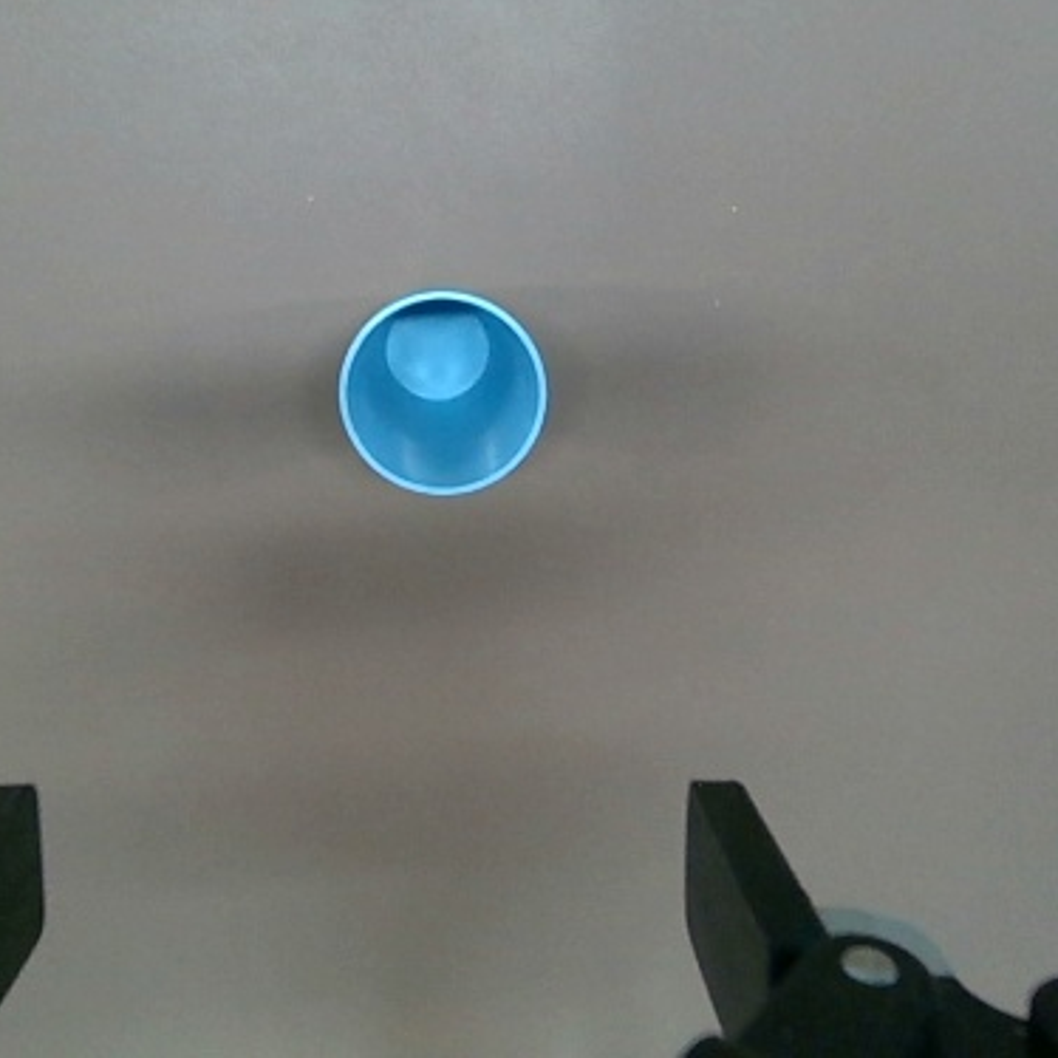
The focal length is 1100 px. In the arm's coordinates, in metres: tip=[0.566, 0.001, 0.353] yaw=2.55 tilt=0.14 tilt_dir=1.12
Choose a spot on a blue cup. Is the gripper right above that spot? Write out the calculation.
Blue cup: pixel (442, 377)
Where the gripper would land: (398, 349)
Offset right in the picture: about 0.020 m
Offset up in the picture: about -0.014 m
Picture right, in the arm's axes = (cos(yaw), sin(yaw)) = (cos(2.55), sin(2.55)) = (-0.830, 0.558)
Picture up, in the arm's axes = (-sin(yaw), cos(yaw)) = (-0.558, -0.830)
Move = offset right * picture right + offset up * picture up = 0.020 * (-0.830, 0.558) + (-0.014) * (-0.558, -0.830) = (-0.009, 0.023) m
Goal = tip + move = (0.566, 0.001) + (-0.009, 0.023) = (0.557, 0.024) m
Distance to move = sqrt((-0.009)^2 + 0.023^2) = 0.025 m
Lined up (within 0.02 m)? 0.025 >= 0.02, so no
